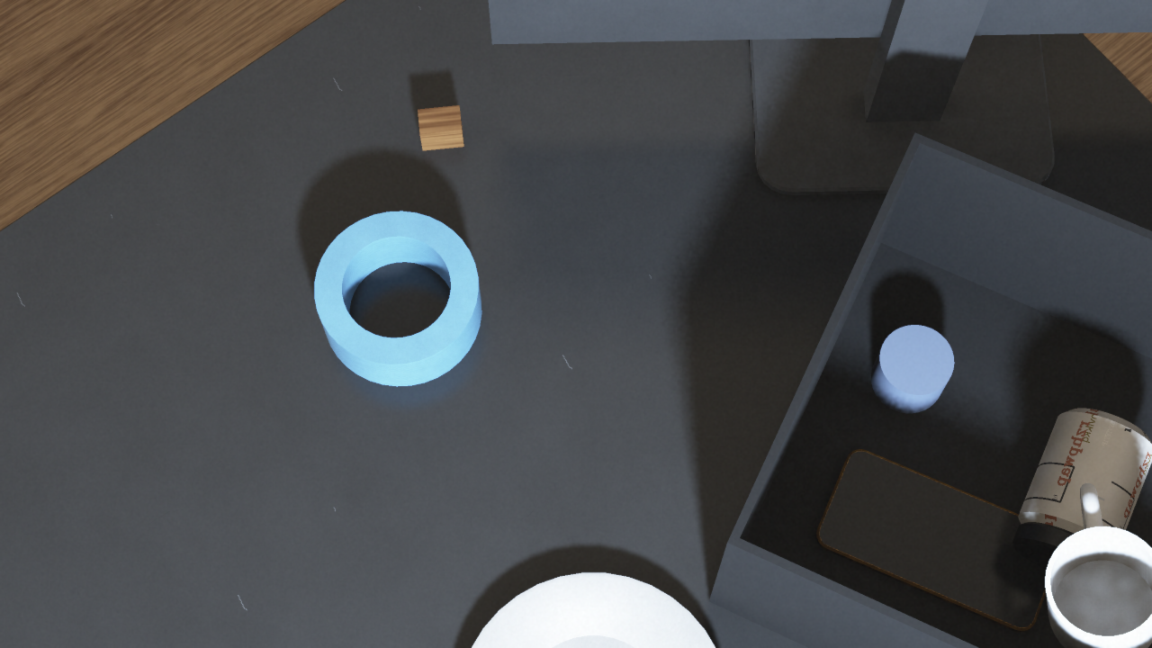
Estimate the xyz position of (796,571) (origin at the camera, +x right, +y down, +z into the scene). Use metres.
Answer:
(0.131, 0.147, 1.127)

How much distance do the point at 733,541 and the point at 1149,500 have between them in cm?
35.3

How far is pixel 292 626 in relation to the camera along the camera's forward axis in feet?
4.22

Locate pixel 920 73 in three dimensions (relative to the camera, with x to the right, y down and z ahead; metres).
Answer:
(0.242, -0.176, 1.335)

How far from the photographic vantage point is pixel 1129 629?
1.20 m

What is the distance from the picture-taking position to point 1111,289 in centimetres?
128.4

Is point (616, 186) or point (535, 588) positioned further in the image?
point (616, 186)

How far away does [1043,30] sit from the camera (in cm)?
133.4

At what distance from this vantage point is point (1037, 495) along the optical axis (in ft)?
4.11

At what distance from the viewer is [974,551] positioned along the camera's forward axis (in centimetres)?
129.3

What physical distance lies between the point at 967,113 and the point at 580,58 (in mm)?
292

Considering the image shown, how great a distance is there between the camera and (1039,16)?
51.80 inches

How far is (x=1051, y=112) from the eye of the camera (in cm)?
142.0

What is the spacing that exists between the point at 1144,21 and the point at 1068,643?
443 mm

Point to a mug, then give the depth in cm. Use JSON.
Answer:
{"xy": [1100, 584], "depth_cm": 121.7}

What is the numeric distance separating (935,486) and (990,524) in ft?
0.15

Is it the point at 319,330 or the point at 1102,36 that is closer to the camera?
the point at 319,330

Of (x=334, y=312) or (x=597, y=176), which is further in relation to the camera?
(x=597, y=176)
